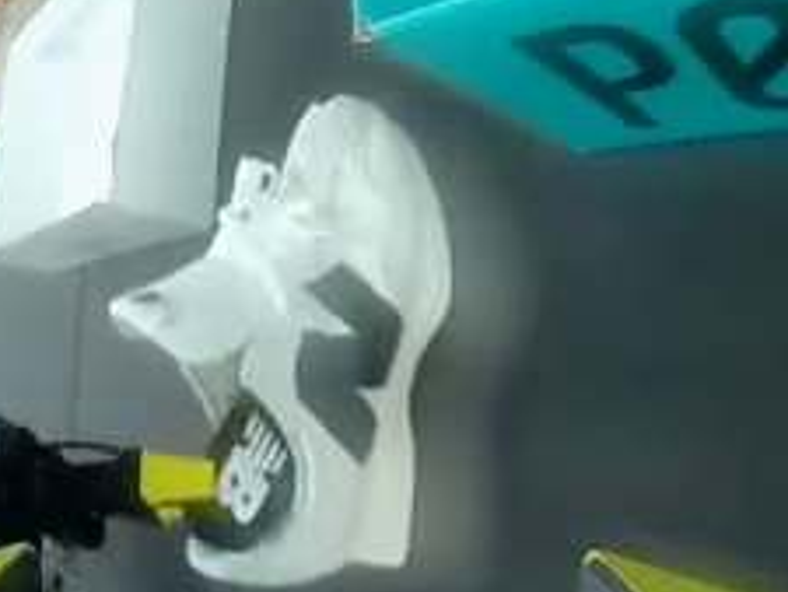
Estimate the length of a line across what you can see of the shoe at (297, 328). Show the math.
Actual size ≈ 24.4 cm
Edges: (245, 163), (372, 560)
Apparent size = √((372 - 245)² + (560 - 163)²) = 417 px
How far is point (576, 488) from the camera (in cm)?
34.2
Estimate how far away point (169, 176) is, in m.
0.588
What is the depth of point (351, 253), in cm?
40.2
